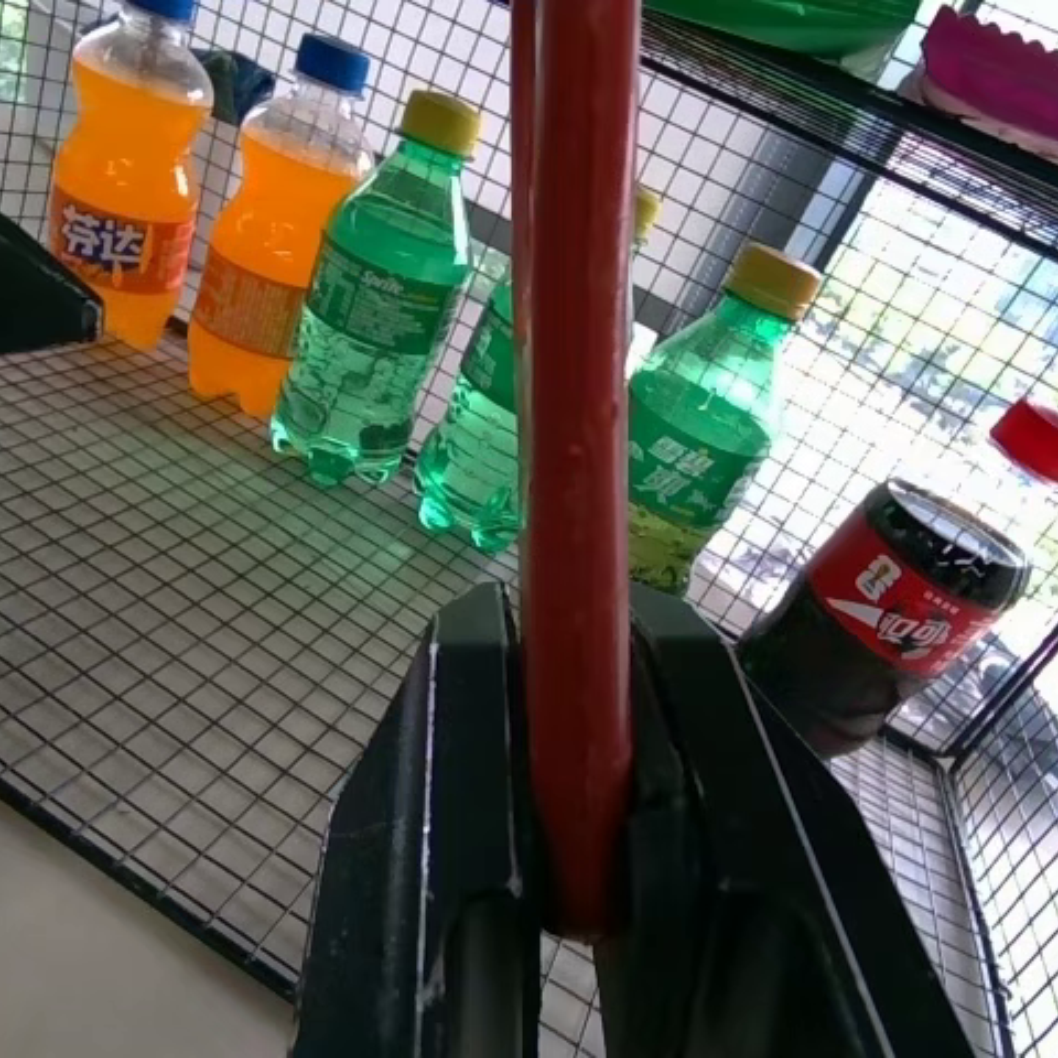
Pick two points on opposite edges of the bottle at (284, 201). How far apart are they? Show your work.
Real size: about 15.8 cm
Edges: (205, 398), (348, 44)
Apparent size = sqrt((348 - 205)^2 + (398 - 44)^2) = 382 px
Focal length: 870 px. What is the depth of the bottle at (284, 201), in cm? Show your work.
Distance = focal length * real size / apparent size = 870 * 15.8 / 382 = 36.0 cm
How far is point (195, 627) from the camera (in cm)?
27.5
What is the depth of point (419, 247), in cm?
32.7
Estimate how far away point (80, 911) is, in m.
0.191
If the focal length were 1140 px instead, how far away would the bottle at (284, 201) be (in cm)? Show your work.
Distance = focal length * real size / apparent size = 1140 * 15.8 / 382 = 47.2 cm
